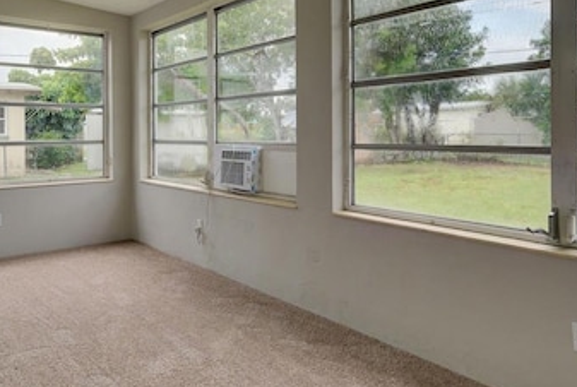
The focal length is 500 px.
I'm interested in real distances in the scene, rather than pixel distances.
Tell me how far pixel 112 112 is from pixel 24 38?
1.13 meters

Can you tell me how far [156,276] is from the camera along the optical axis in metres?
4.26

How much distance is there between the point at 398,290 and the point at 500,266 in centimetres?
63

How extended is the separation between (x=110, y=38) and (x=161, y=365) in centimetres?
394

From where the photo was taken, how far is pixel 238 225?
4085mm

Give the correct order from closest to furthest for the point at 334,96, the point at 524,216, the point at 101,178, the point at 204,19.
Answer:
the point at 524,216
the point at 334,96
the point at 204,19
the point at 101,178

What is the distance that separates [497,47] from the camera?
252 cm

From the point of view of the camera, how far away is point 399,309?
2.91 meters

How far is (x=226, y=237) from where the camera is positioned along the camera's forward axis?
423 cm

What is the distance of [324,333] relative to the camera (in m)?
3.15

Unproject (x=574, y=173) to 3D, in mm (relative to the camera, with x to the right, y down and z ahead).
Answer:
(1229, -93, 2270)

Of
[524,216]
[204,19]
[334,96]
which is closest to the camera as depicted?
[524,216]

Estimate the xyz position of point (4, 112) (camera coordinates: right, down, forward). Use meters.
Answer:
(-2.79, -0.80, 4.73)

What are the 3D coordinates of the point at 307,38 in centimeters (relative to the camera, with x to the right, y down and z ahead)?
(12, -105, 336)

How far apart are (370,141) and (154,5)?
3068mm

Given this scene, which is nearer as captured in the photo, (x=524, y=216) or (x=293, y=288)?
(x=524, y=216)

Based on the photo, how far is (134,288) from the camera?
3930 millimetres

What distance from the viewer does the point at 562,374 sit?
2274 millimetres

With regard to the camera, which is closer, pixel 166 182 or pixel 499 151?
pixel 499 151

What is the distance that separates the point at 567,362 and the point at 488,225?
2.22ft

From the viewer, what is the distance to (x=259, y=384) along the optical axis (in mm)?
2505

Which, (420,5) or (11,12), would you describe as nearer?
(420,5)

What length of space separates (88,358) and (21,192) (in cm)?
276
